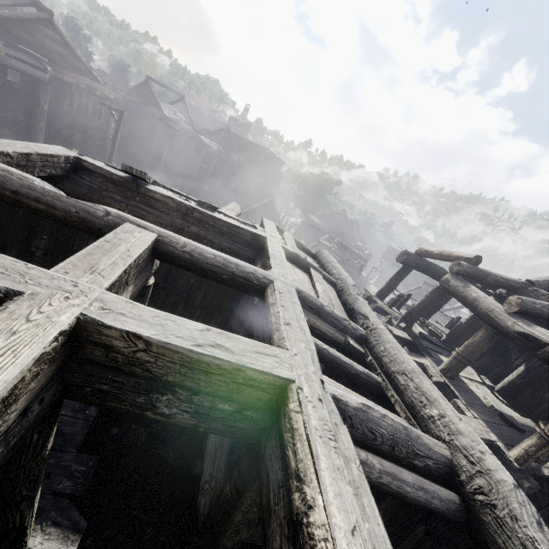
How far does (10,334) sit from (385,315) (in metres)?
11.1

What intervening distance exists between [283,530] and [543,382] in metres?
8.75

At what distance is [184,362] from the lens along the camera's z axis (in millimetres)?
2150

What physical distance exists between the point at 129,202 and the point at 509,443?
9314 millimetres

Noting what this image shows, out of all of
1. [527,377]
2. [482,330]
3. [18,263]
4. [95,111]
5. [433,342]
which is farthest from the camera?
[95,111]

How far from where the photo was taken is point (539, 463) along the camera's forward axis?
4926 millimetres

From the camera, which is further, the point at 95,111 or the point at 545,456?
the point at 95,111

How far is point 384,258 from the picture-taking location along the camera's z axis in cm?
4934

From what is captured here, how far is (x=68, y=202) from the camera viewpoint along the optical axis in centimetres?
347

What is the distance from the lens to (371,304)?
10.9 metres

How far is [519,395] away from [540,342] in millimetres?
2902

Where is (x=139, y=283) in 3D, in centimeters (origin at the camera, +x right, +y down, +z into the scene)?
(-173, 12, 351)

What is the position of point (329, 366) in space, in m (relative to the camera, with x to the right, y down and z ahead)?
(0.78, 1.29, 3.85)

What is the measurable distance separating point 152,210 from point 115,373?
466 cm

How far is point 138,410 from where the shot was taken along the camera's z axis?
7.20 feet

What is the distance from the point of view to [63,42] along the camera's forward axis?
1877cm

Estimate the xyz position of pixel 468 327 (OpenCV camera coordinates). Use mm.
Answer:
(6735, 1829, 9516)

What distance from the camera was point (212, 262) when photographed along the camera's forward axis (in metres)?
3.95

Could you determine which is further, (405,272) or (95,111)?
(95,111)

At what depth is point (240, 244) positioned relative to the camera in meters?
6.50

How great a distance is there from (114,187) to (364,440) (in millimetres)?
6255

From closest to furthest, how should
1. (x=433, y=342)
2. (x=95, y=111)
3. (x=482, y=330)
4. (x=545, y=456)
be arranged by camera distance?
(x=545, y=456), (x=482, y=330), (x=433, y=342), (x=95, y=111)

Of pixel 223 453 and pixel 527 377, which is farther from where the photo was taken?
pixel 527 377
